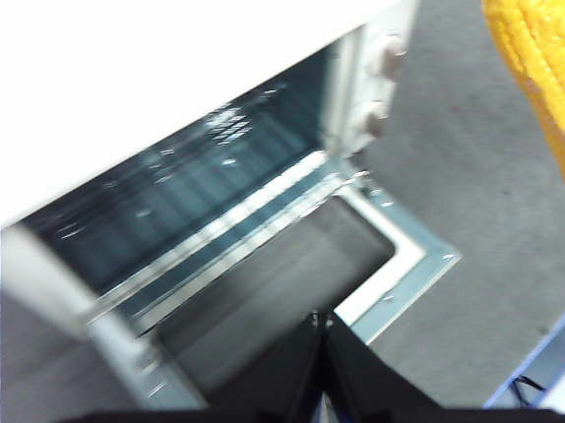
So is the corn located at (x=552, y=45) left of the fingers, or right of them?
right

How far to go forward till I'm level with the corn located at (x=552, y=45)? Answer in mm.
111

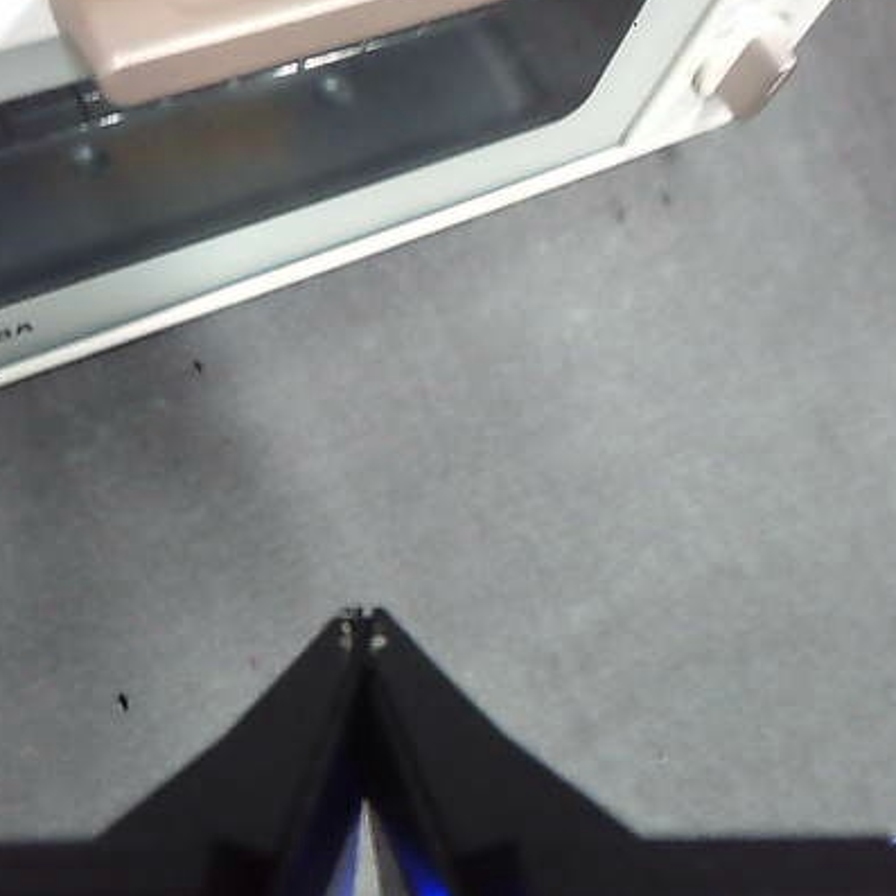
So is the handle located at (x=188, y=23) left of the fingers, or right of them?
left

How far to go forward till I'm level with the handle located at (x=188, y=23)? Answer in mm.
103

